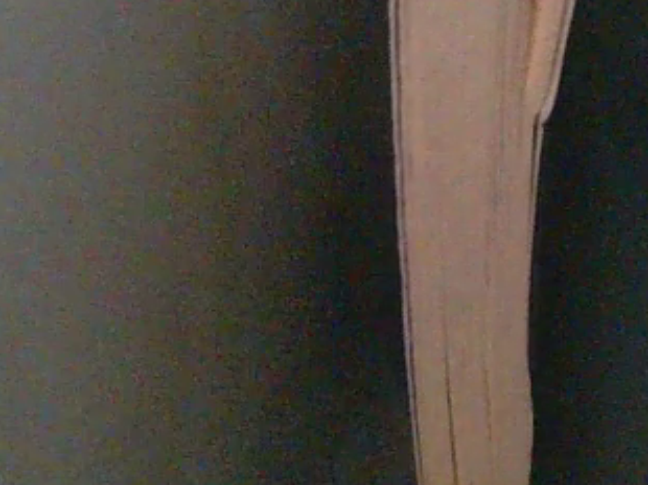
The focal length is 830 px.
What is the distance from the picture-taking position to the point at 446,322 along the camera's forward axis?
6.5 centimetres

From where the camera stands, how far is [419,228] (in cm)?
6.4

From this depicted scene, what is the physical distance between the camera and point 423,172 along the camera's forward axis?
0.063m

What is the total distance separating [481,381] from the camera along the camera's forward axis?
0.067 m

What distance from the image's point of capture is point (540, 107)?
0.208ft

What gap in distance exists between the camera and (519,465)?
6.9cm

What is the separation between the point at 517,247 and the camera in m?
0.065

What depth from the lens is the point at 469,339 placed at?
2.58 inches

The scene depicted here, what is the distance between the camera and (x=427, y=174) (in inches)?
2.47
